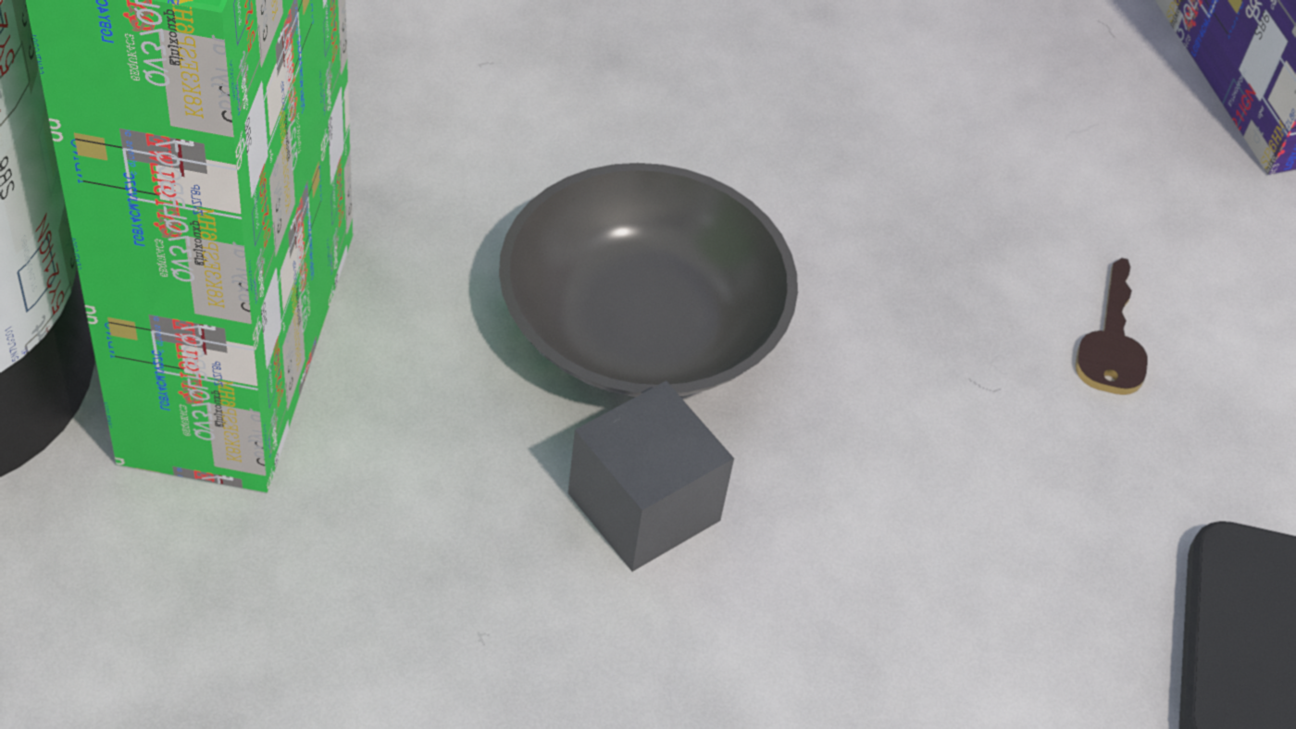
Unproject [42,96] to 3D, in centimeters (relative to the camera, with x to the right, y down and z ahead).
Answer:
(-14.0, -6.2, 47.9)

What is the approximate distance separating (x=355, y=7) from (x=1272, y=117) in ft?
0.941

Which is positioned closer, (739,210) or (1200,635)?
(1200,635)

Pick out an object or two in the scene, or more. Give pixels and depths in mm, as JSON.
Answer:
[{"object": "key", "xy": [1113, 343], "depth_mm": 595}]

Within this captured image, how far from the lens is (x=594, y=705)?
512 millimetres

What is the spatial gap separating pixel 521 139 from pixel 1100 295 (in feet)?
0.586

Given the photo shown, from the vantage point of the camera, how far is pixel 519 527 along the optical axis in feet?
1.777

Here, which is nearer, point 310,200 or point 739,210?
point 310,200

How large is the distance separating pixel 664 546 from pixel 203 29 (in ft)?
0.636

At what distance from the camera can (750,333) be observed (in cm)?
57.6

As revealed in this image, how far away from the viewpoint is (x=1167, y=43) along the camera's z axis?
679 mm

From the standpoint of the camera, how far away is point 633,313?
58.4 cm

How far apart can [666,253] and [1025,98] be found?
139 millimetres

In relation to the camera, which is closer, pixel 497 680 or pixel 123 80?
pixel 123 80

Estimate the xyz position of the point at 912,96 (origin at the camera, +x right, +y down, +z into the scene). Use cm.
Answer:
(8.3, -8.4, 65.3)

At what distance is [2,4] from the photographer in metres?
0.441

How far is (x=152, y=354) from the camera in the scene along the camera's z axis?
500mm

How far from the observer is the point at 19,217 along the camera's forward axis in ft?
1.580
